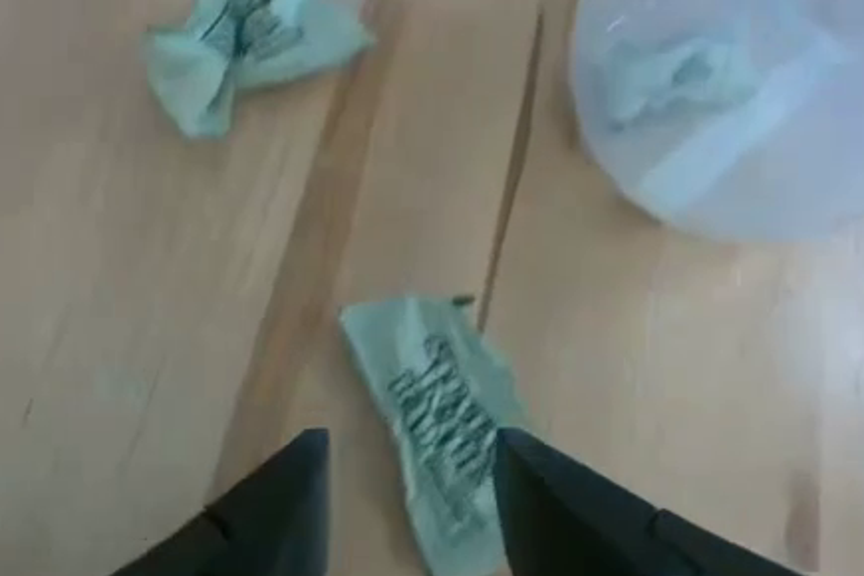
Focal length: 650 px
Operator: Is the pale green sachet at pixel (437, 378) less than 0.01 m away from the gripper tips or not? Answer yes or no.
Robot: No.
